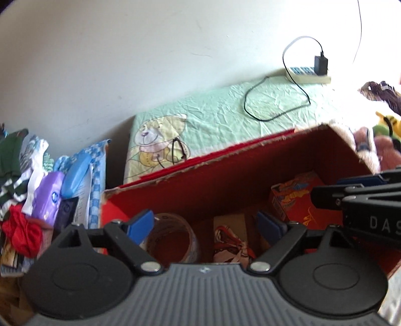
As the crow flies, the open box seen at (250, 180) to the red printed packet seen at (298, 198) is 7.4 centimeters.
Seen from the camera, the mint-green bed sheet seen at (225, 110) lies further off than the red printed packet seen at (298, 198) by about 25.2 centimeters.
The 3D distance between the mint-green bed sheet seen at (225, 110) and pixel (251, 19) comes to 31.2 centimeters.
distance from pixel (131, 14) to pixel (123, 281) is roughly 56.6 centimeters
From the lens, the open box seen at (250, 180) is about 23.4 centimeters away.
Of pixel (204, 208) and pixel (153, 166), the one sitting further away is pixel (153, 166).
